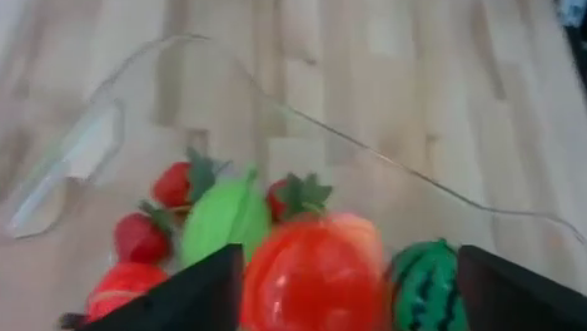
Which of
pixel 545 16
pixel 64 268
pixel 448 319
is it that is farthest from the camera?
pixel 545 16

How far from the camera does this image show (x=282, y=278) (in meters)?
0.136

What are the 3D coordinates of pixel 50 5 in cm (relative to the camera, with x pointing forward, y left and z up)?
(32.3, 18.4, 12.1)

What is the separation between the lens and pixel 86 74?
0.998ft

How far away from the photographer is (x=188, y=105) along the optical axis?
30.9 cm

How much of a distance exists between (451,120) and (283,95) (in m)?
0.149

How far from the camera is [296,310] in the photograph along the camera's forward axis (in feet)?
0.437

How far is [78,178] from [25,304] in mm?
81

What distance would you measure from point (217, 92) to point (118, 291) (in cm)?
17.1

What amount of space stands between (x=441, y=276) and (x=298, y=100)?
175 mm

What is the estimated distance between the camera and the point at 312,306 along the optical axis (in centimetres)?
13.4

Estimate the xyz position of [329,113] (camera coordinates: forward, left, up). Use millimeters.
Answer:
(331, -30, 42)

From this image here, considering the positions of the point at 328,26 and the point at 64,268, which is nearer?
the point at 64,268

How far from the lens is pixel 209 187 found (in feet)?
0.816

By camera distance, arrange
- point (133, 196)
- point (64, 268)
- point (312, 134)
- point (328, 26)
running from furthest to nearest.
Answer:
point (328, 26) → point (312, 134) → point (133, 196) → point (64, 268)

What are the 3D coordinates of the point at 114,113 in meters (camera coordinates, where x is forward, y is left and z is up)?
(0.295, 0.126, 0.036)

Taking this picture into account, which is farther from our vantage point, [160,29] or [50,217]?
[160,29]

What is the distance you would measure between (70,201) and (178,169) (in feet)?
0.244

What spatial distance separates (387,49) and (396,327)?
0.808 feet

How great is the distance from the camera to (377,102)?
344 millimetres

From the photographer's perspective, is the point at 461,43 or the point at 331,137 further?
the point at 461,43

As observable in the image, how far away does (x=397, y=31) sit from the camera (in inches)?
15.13

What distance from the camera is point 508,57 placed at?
1.313 feet
